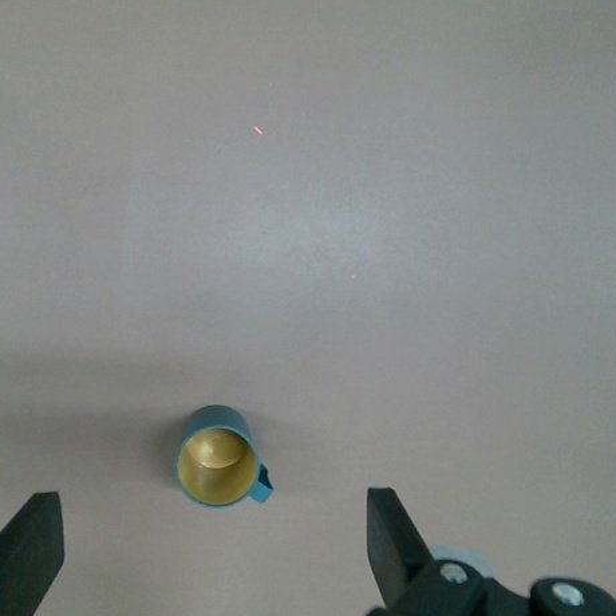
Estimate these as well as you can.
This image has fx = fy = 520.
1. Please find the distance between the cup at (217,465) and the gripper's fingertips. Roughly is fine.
approx. 44 centimeters
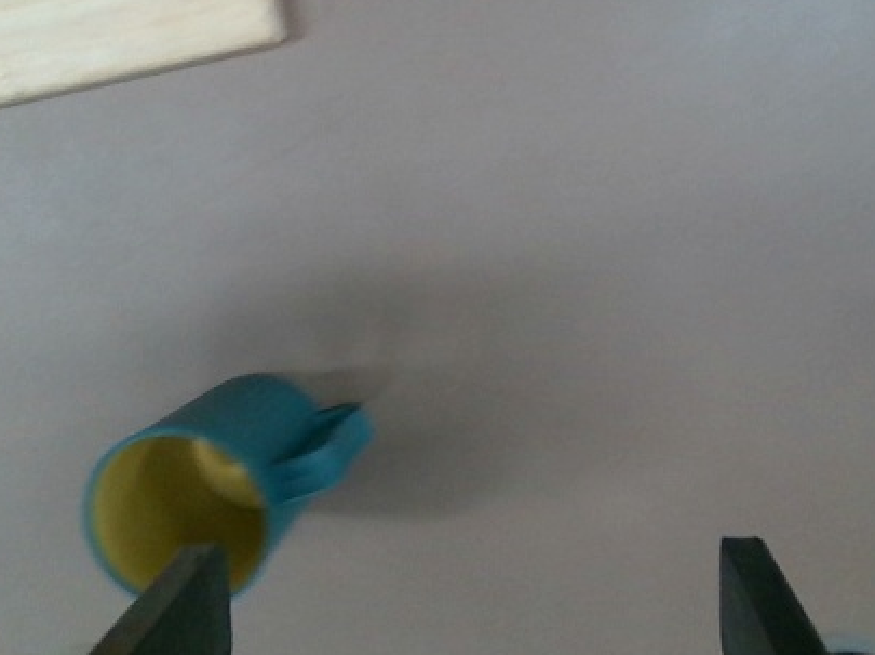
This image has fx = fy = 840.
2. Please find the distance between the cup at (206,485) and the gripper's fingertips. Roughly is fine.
approx. 30 centimeters
